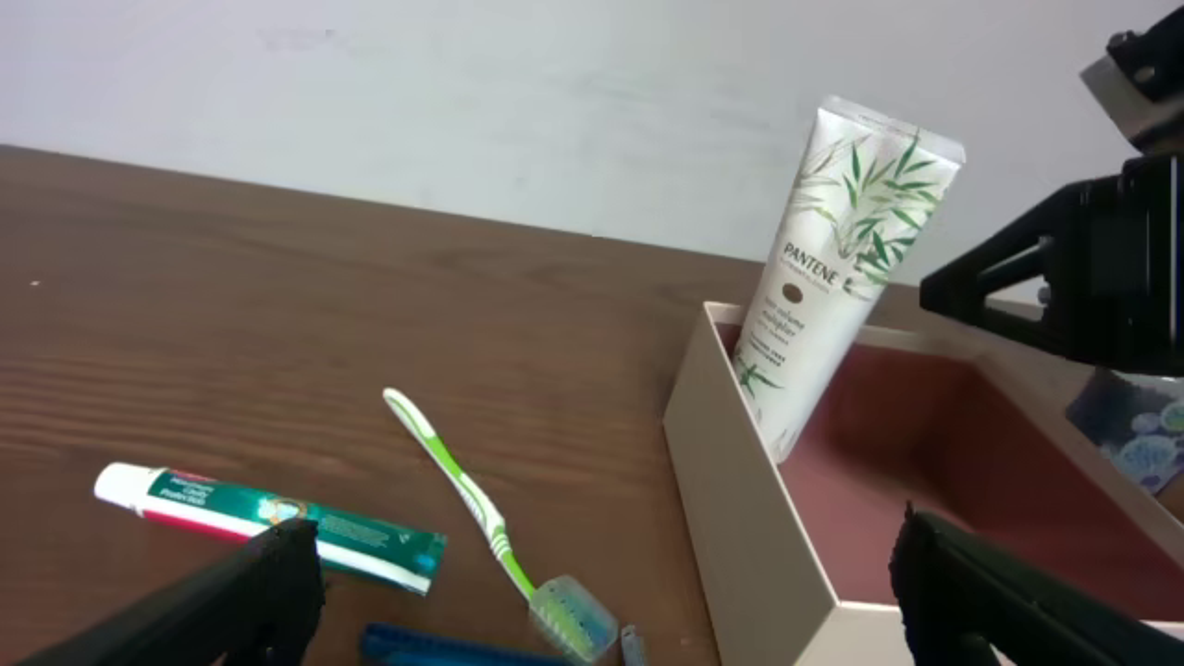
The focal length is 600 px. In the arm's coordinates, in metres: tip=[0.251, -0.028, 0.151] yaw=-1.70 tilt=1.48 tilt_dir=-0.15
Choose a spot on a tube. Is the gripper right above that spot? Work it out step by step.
Tube: pixel (195, 502)
Spot straight below the gripper: below the image
Error right in the image ≈ -0.138 m
Error up in the image ≈ 0.113 m
Image right, in the arm's axes = (cos(yaw), sin(yaw)) = (cos(-1.70), sin(-1.70)) = (-0.129, -0.992)
Image up, in the arm's axes = (-sin(yaw), cos(yaw)) = (0.992, -0.129)
Move = error right × image right + error up × image up = -0.138 × (-0.129, -0.992) + 0.113 × (0.992, -0.129) = (0.130, 0.122) m
Target = tip + move = (0.251, -0.028) + (0.130, 0.122) = (0.381, 0.094) m
Length of the move = √(0.130² + 0.122²) = 0.178 m
Lined up (within 0.02 m)? 0.178 ≥ 0.02, so no
